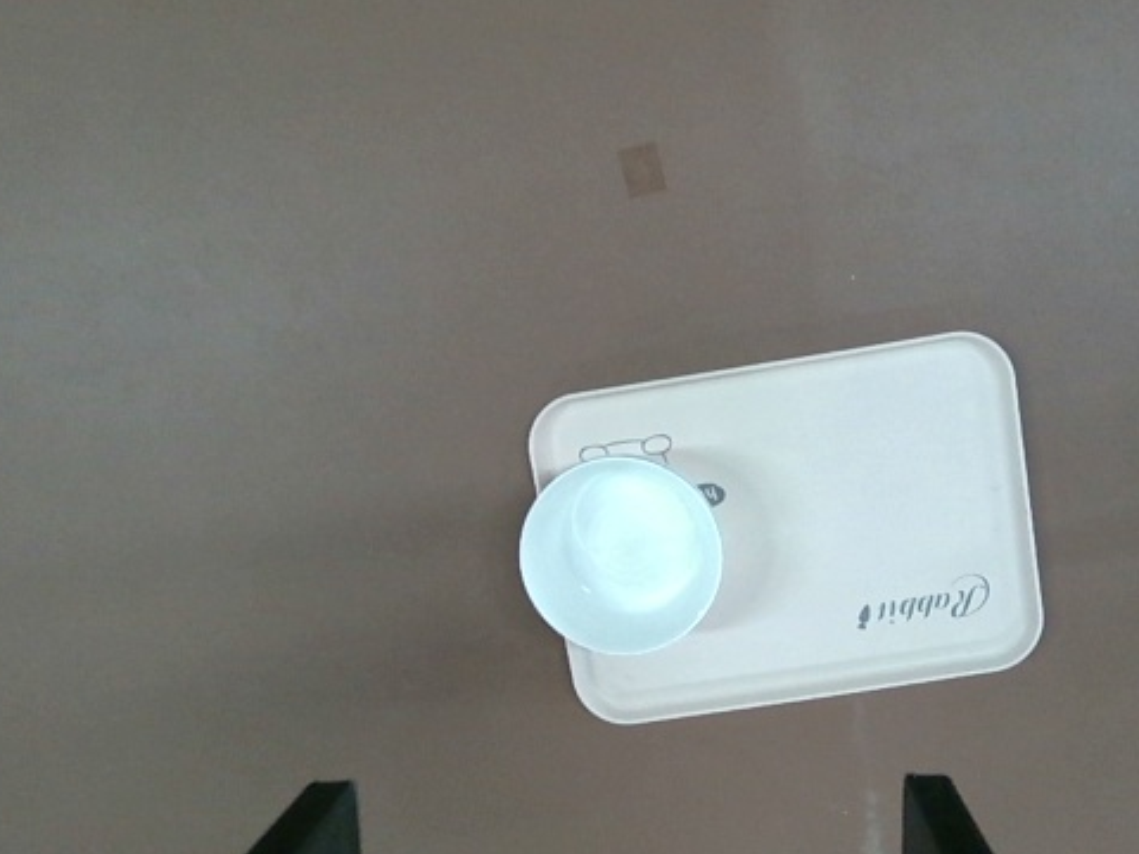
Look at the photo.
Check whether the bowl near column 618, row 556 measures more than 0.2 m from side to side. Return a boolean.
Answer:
false
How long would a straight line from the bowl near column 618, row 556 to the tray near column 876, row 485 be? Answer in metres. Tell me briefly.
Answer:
Estimated: 0.169 m.
